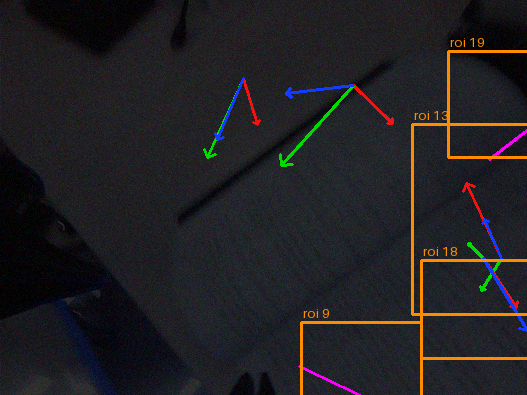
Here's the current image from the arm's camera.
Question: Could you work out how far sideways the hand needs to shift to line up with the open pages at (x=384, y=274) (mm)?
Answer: right by 66

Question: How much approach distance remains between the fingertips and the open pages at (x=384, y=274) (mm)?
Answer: 164

